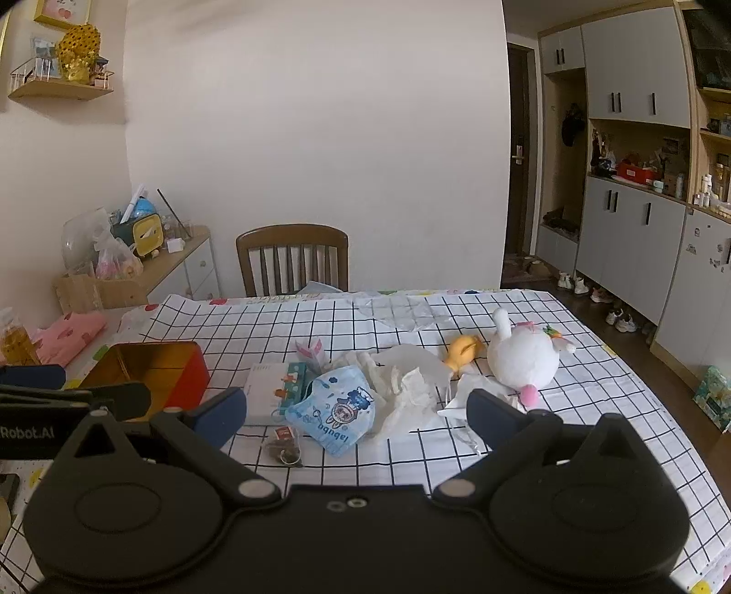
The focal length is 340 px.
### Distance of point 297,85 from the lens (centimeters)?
108 cm

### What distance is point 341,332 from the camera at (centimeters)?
61 cm

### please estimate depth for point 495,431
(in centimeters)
11 cm

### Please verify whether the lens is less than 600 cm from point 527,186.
yes

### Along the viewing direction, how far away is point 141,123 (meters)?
1.04 m

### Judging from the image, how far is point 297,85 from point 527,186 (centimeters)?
255 cm

